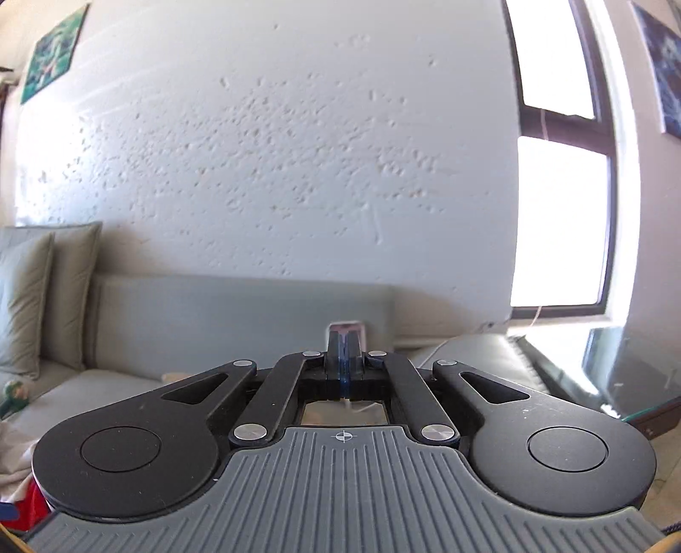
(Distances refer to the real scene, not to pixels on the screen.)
**Question:** Length of the straight line joining point (556, 145) and point (223, 196)?
**Answer:** Point (556, 145) and point (223, 196) are 1033 millimetres apart.

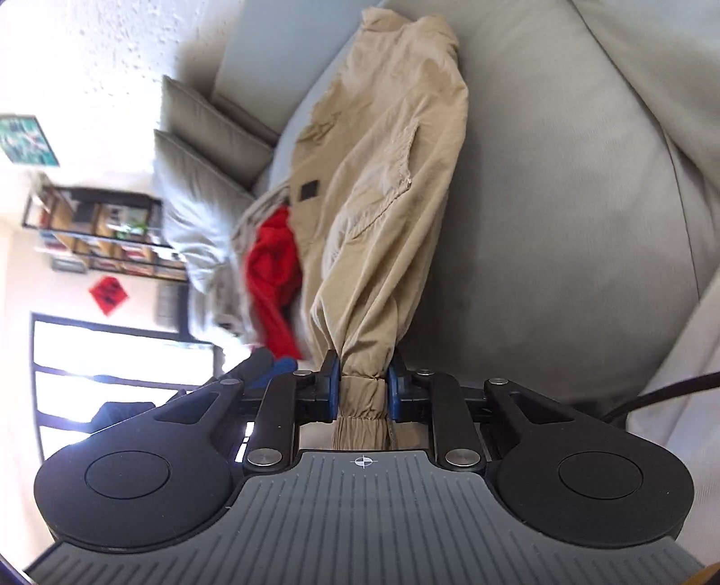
**Question:** Length of the straight line joining point (594, 315) and point (494, 215)?
**Answer:** Point (594, 315) and point (494, 215) are 87 millimetres apart.

